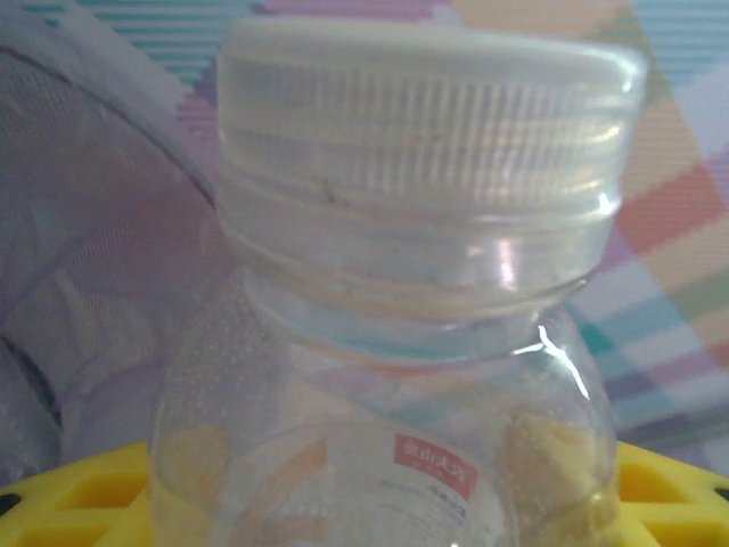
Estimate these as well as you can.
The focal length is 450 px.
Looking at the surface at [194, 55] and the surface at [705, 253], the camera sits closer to the surface at [194, 55].
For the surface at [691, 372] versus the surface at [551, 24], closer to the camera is the surface at [551, 24].
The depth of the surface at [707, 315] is 0.571 m.
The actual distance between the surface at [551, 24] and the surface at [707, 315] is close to 0.472 m.
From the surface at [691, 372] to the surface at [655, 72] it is 0.553 m.
